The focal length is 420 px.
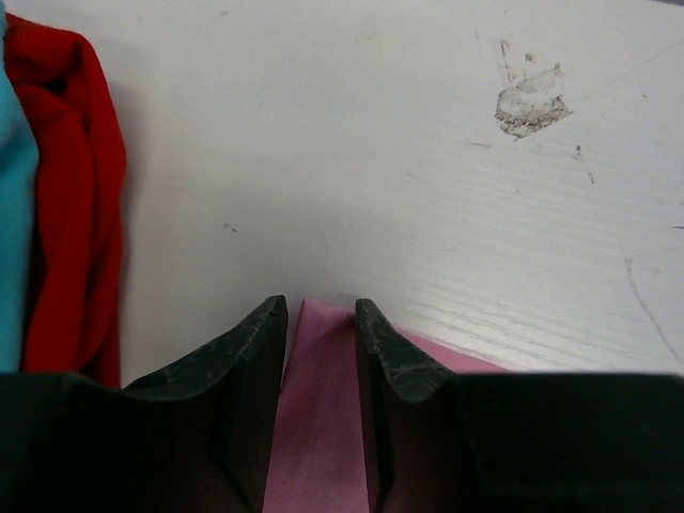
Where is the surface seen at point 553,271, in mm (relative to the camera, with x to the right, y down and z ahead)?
(78, 4, 148)

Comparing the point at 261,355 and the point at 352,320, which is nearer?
the point at 261,355

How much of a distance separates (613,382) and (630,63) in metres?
0.169

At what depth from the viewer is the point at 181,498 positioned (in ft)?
0.202

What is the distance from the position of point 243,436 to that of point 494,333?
98 millimetres

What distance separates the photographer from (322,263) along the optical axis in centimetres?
15.6

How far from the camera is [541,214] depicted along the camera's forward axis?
0.151 meters

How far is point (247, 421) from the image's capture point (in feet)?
0.295

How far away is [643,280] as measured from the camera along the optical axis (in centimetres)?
14.5

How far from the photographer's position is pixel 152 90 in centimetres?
17.2

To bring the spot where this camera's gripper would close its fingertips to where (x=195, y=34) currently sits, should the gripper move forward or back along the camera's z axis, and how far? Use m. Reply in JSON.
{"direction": "forward", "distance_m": 0.023}

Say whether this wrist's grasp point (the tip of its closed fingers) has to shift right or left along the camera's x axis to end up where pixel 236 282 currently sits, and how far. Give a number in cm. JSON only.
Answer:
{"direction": "left", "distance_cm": 3.1}

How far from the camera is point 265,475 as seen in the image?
0.371 feet

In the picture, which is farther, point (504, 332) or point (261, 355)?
point (504, 332)

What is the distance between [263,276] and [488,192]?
89 millimetres

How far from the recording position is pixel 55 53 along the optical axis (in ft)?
0.420

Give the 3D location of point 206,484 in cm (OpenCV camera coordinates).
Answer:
(-2.1, 3.7, 6.9)

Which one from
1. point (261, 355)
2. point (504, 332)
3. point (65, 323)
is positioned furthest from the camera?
point (504, 332)

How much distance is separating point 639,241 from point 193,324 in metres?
0.164

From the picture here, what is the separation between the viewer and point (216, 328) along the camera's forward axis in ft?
0.517

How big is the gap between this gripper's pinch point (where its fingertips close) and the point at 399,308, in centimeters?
2.9

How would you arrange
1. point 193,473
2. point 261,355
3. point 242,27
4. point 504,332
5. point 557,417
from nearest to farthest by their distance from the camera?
point 557,417
point 193,473
point 261,355
point 504,332
point 242,27

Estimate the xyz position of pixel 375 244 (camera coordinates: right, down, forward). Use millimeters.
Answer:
(15, -6, 155)

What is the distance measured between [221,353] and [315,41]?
13.2cm

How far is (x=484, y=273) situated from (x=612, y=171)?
59 millimetres

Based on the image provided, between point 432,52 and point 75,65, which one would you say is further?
point 432,52

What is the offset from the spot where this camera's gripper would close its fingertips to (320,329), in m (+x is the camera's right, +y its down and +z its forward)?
(0.000, 0.008, 0.003)
